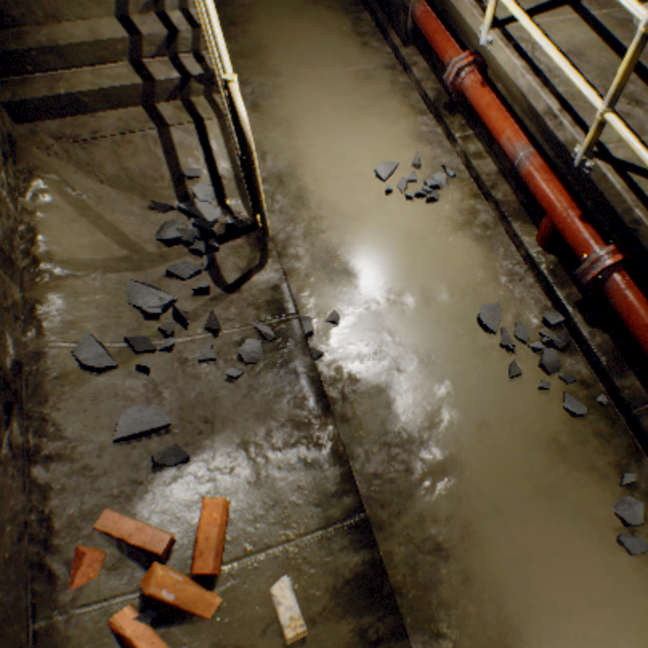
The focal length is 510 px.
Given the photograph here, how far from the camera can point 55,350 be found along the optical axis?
279 centimetres

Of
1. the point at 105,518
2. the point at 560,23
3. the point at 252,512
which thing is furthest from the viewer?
the point at 560,23

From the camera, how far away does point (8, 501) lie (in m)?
2.25

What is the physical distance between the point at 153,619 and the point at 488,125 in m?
3.57

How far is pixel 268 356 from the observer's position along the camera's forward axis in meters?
3.07

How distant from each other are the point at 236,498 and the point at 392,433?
900 mm

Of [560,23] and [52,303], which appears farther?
[560,23]

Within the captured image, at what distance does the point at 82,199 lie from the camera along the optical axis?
11.3 feet

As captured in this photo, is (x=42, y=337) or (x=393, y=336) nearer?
(x=42, y=337)

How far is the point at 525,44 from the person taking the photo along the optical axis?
127 inches

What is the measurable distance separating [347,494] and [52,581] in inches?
50.0

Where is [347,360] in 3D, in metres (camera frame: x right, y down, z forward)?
(0.16, 0.22, 3.19)

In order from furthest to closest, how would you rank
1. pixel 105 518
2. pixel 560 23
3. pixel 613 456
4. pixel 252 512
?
1. pixel 560 23
2. pixel 613 456
3. pixel 252 512
4. pixel 105 518

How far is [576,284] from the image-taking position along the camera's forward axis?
120 inches

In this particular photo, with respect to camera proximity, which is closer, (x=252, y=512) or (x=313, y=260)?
(x=252, y=512)

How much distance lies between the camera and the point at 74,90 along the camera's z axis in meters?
3.55

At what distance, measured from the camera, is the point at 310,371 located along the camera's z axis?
9.92 ft

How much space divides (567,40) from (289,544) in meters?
3.54

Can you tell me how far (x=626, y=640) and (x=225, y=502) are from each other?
2050 mm

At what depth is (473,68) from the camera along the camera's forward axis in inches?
150

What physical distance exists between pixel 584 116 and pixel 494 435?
1.96m

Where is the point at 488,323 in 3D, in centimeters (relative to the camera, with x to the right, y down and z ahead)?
(108, -1, 322)

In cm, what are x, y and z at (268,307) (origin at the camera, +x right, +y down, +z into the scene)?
(-32, -11, 326)
